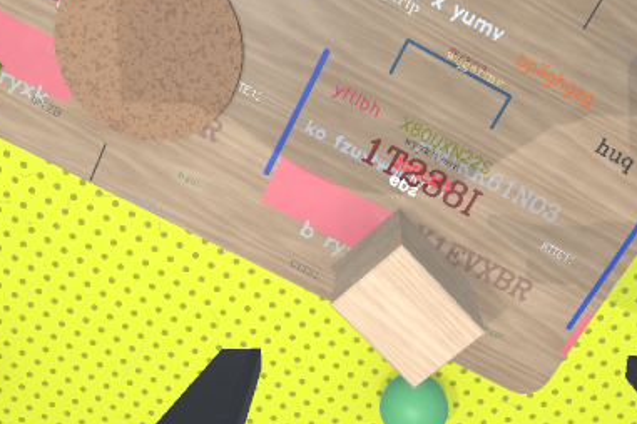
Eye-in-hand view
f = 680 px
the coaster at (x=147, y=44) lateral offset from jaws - Left by 12.7cm.
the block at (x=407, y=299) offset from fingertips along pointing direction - 18.4cm.
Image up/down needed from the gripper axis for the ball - Down.
